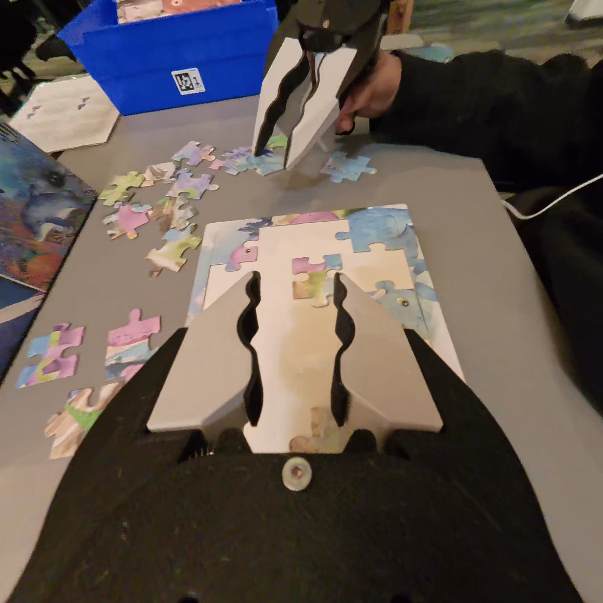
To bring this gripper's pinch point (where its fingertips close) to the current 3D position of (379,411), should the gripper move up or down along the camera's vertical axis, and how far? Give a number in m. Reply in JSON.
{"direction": "down", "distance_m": 0.043}

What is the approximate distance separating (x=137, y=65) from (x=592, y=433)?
63.9 cm

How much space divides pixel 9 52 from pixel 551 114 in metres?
2.82

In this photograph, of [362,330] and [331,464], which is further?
[362,330]

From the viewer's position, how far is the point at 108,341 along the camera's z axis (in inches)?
8.72

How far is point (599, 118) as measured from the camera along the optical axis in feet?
0.75

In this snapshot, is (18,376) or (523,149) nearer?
(18,376)

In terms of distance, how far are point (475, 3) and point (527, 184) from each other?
145.83 inches

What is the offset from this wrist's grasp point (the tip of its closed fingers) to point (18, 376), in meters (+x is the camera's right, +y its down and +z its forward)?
(-0.239, 0.078, 0.061)

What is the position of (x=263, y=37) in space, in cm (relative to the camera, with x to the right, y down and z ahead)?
(-5.3, -37.0, 35.4)

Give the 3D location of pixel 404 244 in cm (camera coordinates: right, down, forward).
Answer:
(9.9, -5.4, 24.1)

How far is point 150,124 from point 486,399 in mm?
560

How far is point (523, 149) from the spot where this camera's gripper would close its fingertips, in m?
0.30

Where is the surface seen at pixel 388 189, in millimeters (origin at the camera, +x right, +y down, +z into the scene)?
(96, -125, 281)

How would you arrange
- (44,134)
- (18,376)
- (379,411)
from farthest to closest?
(44,134), (18,376), (379,411)

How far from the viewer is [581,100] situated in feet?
0.78

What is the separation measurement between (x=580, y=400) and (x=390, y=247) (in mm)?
171

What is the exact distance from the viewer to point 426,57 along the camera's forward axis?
0.41 m

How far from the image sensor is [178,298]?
0.24 meters

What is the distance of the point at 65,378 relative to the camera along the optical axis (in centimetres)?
20.9

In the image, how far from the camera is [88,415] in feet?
0.63

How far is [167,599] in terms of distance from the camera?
0.120 ft

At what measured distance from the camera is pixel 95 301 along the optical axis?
0.803 feet

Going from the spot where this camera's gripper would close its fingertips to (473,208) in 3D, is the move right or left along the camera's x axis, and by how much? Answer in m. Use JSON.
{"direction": "right", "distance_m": 0.174}

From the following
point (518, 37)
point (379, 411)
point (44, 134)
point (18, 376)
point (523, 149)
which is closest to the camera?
point (379, 411)

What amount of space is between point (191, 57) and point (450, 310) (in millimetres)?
486

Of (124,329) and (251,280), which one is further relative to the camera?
(124,329)
